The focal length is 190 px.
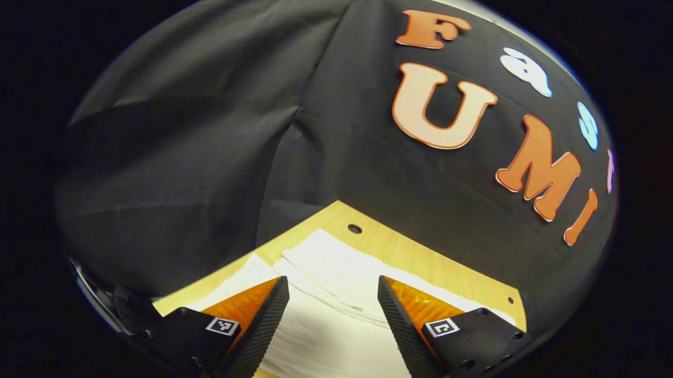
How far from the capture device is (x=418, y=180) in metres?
0.53

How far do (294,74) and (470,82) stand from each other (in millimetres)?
577

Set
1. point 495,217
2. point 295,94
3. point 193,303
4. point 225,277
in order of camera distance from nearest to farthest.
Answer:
point 193,303
point 225,277
point 495,217
point 295,94

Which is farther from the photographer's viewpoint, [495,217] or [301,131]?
[301,131]

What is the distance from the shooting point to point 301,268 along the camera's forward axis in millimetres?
304

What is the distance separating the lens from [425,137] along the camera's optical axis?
486 millimetres

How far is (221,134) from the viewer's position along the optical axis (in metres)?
0.48

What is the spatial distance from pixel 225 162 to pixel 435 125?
0.66 metres

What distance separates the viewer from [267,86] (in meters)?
0.51

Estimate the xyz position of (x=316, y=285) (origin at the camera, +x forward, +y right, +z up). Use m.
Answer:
(0.281, -0.033, -0.186)

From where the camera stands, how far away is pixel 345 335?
0.19 m

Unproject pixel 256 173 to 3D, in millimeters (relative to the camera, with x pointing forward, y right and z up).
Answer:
(640, -289, 65)

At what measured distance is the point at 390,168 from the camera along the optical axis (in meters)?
0.56

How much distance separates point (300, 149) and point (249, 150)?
0.18 metres

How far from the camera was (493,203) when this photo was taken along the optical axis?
426 mm

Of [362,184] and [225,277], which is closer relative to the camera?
[225,277]

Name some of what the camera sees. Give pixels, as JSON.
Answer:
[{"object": "table", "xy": [423, 262]}]

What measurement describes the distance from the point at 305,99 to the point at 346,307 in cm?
70.8
